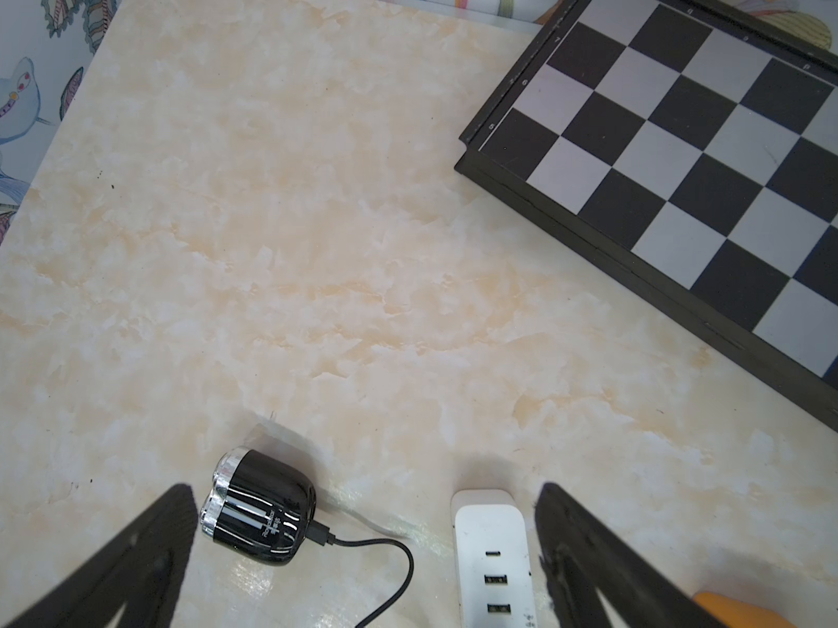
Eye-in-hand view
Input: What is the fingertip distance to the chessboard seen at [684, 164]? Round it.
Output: The gap from the gripper tips to the chessboard seen at [684, 164] is around 25 cm.
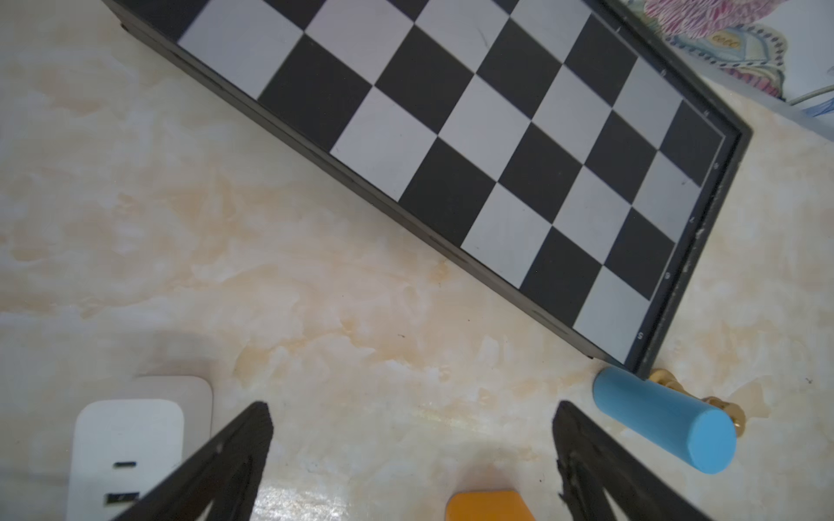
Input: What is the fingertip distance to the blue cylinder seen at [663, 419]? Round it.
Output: The gap from the gripper tips to the blue cylinder seen at [663, 419] is around 14 cm.
